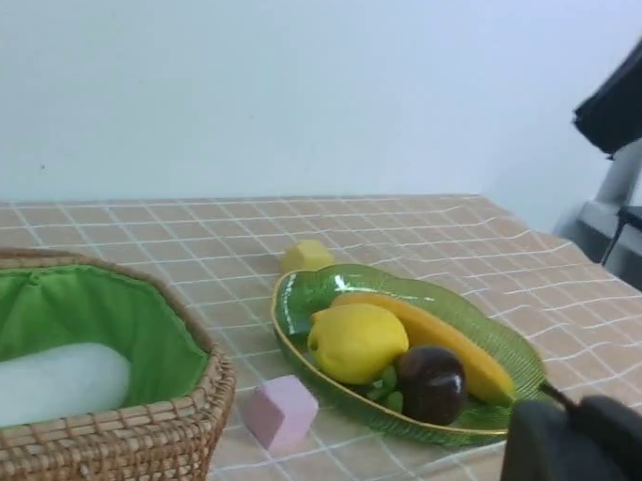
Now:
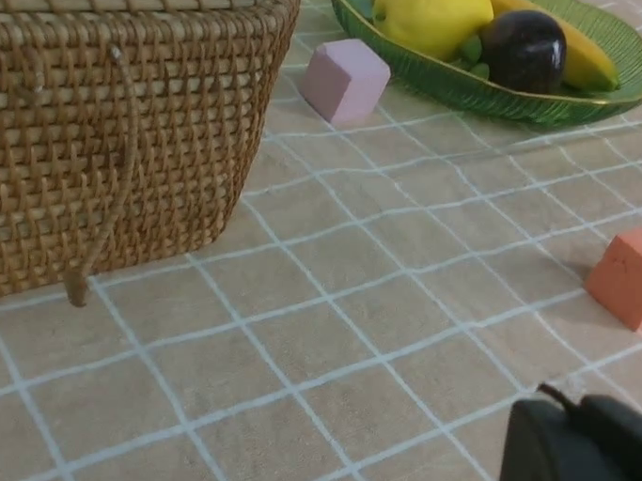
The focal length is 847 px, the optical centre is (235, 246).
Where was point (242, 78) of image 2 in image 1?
[184, 469]
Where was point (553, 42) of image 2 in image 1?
[454, 376]
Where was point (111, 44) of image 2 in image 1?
[81, 464]
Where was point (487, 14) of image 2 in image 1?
[402, 344]
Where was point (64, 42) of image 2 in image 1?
[45, 468]
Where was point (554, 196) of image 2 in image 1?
out of view
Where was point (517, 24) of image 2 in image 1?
[424, 362]
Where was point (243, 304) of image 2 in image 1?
out of view
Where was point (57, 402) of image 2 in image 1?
out of view
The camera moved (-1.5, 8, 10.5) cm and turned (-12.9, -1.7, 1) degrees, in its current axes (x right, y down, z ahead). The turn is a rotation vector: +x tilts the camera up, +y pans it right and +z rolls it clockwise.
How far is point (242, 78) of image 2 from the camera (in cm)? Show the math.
Match in image 1: (184, 469)
Lens distortion: small
Corrected for the turn = (184, 469) rotated by (12.9, 1.7, -1) degrees = (213, 274)
Disparity in y = 274 - 78 = 196 px
Pixels from centre = 274 - 246 = 28 px
Depth = (focal length · move down - pixels from centre · move ahead) / disparity = (847 · 8 - 28 · 10.5) / 196 = (6776 - 294) / 196 = 6482 / 196 = 33.1 cm
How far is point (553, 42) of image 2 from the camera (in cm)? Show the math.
Match in image 1: (454, 376)
Lens distortion: small
Corrected for the turn = (454, 376) rotated by (12.9, 1.7, -1) degrees = (480, 180)
Disparity in y = 180 - 42 = 138 px
Pixels from centre = 180 - 246 = -66 px
Depth = (focal length · move down - pixels from centre · move ahead) / disparity = (847 · 8 - (-66) · 10.5) / 138 = (6776 - (-693)) / 138 = 7469 / 138 = 54.1 cm
